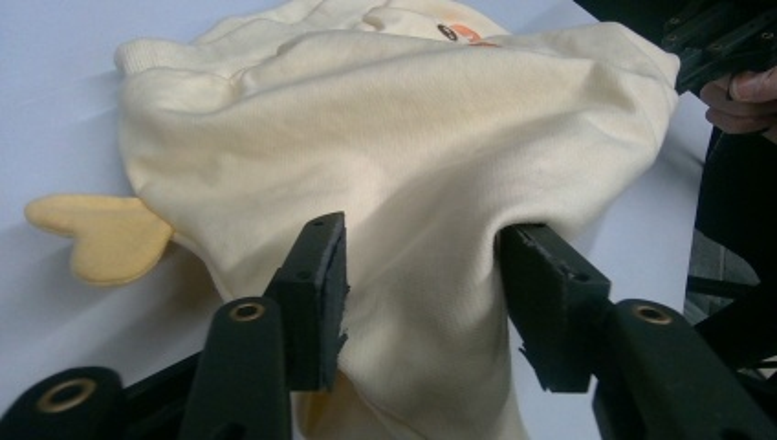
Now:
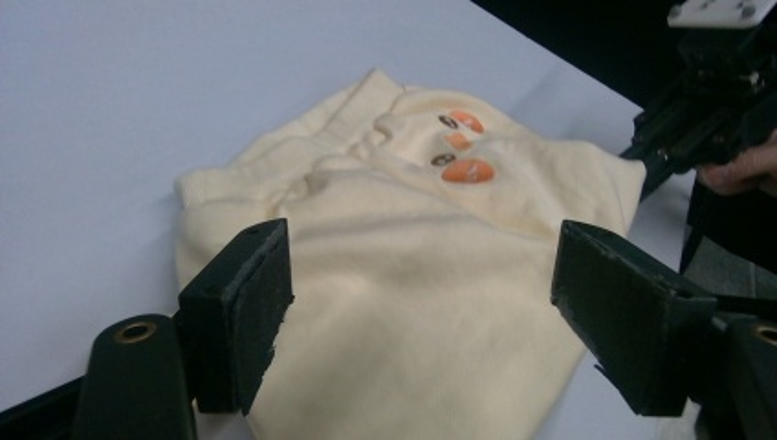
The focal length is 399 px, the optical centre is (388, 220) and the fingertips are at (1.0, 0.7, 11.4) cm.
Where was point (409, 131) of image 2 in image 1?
[405, 27]
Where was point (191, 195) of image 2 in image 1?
[134, 64]
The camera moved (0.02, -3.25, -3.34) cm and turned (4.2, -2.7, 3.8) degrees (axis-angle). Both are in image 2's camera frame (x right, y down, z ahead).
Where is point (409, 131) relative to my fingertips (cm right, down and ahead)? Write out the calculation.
In image 1: (405, 27)
Lens distortion: small
With the camera's turn undone = (405, 27) rotated by (-4.2, 2.7, -3.8) degrees = (412, 60)
Disparity in y = 60 - 131 = -71 px
Pixels from centre = 60 - 220 = -160 px
Depth = (focal length * move down - pixels from centre * move ahead) / disparity = (399 * (-3.25) - (-160) * (-3.34)) / (-71) = (-1296.75 - 534.4) / (-71) = -1831.15 / (-71) = 25.8 cm
Right of the camera = (x - centre x) * depth / focal length = (409 - 388) * 25.8 / 399 = 1.4 cm
Down from the camera = (y - centre y) * depth / focal length = (131 - 220) * 25.8 / 399 = -5.8 cm
From the fingertips = (right, down, depth) - fingertips = (1.4, -5.8, 25.8) - (1.0, 0.7, 11.4) = (0.4, -6.5, 14.4) cm
Between the fingers? no
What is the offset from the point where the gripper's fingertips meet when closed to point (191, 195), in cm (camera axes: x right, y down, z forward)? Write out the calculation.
In image 1: (134, 64)
Lens distortion: small
With the camera's turn undone = (134, 64) rotated by (-4.2, 2.7, -3.8) degrees = (157, 116)
Disparity in y = 116 - 195 = -79 px
Pixels from centre = 116 - 220 = -104 px
Depth = (focal length * move down - pixels from centre * move ahead) / disparity = (399 * (-3.25) - (-104) * (-3.34)) / (-79) = (-1296.75 - 347.36) / (-79) = -1644.11 / (-79) = 20.8 cm
Right of the camera = (x - centre x) * depth / focal length = (191 - 388) * 20.8 / 399 = -10.3 cm
Down from the camera = (y - centre y) * depth / focal length = (195 - 220) * 20.8 / 399 = -1.3 cm
From the fingertips = (right, down, depth) - fingertips = (-10.3, -1.3, 20.8) - (1.0, 0.7, 11.4) = (-11.3, -2.0, 9.4) cm
Between the fingers? no
